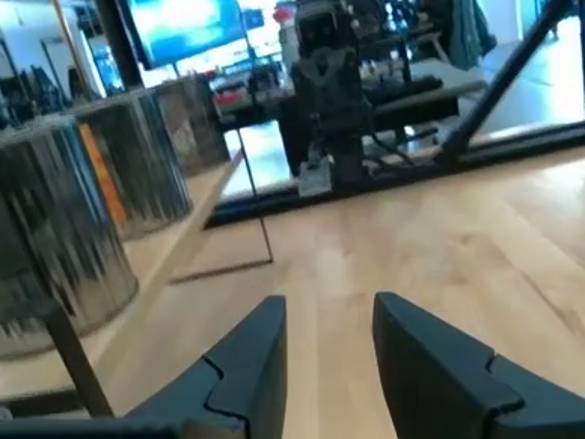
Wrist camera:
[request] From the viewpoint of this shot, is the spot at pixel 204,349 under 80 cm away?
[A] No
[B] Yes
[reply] [B] Yes
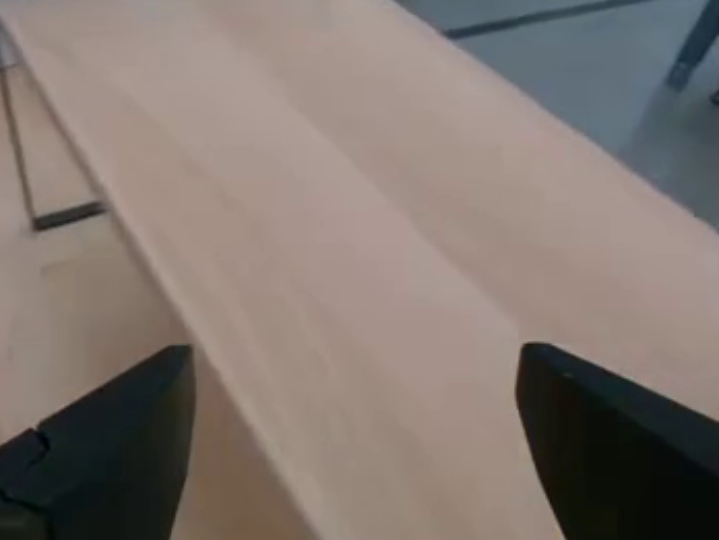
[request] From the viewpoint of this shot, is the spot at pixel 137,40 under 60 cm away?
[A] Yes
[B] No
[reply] [A] Yes
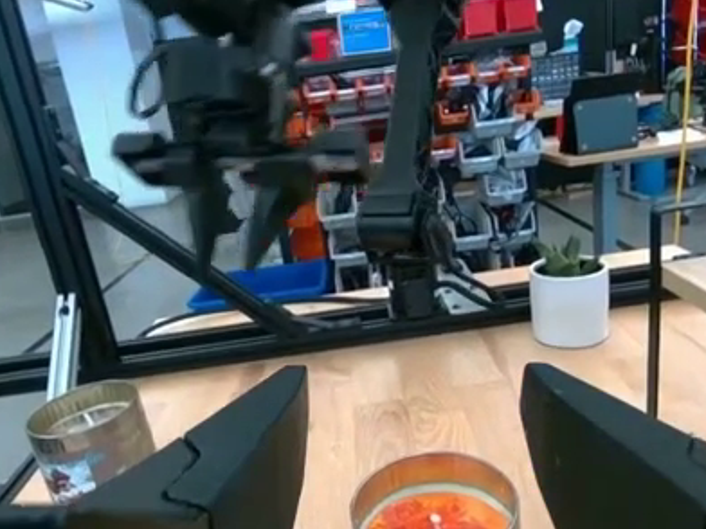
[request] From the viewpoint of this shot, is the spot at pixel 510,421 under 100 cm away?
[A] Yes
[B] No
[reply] [A] Yes
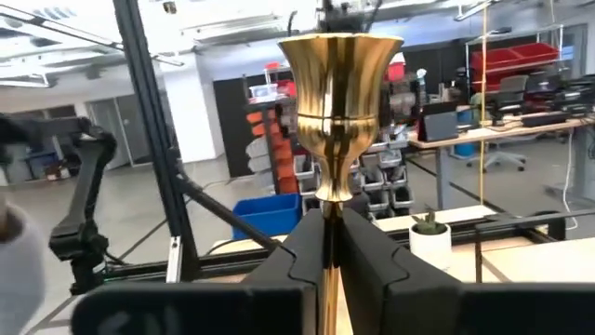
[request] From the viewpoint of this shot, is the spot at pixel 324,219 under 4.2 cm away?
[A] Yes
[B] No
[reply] [B] No
